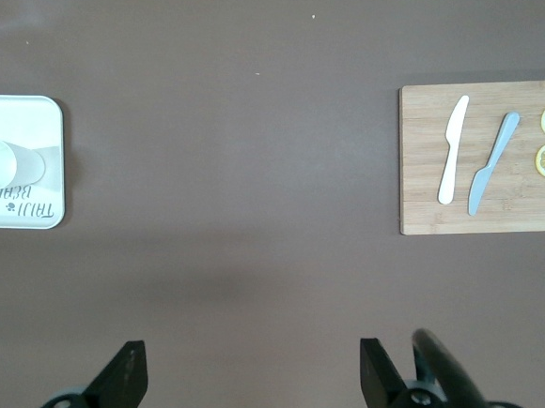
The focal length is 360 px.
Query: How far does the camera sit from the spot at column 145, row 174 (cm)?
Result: 61.0
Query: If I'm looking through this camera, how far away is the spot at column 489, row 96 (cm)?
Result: 57.3
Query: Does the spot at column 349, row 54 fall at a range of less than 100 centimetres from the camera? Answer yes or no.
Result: Yes.
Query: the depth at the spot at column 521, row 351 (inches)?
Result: 23.9
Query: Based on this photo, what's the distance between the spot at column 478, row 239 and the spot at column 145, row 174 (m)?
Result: 0.568
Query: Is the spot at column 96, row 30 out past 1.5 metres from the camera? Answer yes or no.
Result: No.
